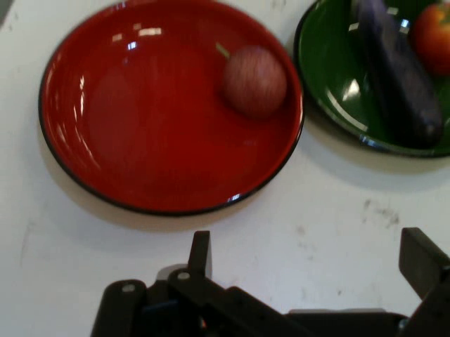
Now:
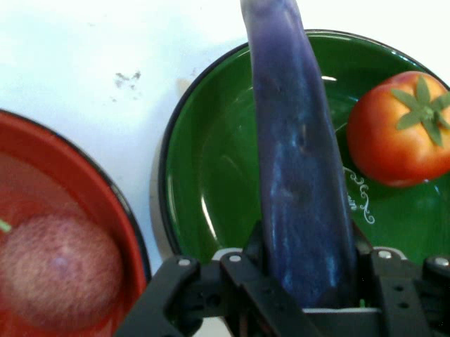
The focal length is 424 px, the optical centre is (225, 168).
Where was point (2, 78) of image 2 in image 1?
out of view
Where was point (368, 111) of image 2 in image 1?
[431, 18]
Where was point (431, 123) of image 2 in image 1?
out of view
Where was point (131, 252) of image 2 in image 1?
[292, 77]
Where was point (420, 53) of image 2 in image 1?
out of view
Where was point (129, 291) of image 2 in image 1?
[289, 98]
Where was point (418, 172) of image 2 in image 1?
out of view
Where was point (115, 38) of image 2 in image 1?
out of view
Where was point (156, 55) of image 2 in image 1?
out of view
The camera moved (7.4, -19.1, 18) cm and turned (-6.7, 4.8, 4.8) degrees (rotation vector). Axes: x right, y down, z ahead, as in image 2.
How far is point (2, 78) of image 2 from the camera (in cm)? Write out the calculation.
In image 1: out of view, so can't triangulate
Depth ≈ 29.8 cm
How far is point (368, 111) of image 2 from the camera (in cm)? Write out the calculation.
In image 1: (431, 18)
Lens distortion: small
Without the rotation = (431, 18) rotated by (6.7, -4.8, -4.8) degrees = (383, -50)
Disparity in y = -50 - 111 = -161 px
Pixels from centre = -50 - 168 = -218 px
Depth = (focal length × move down - pixels from centre × move ahead) / disparity = (424 × (-19.1) - (-218) × 18) / (-161) = (-8098.4 - (-3924)) / (-161) = -4174.4 / (-161) = 25.9 cm
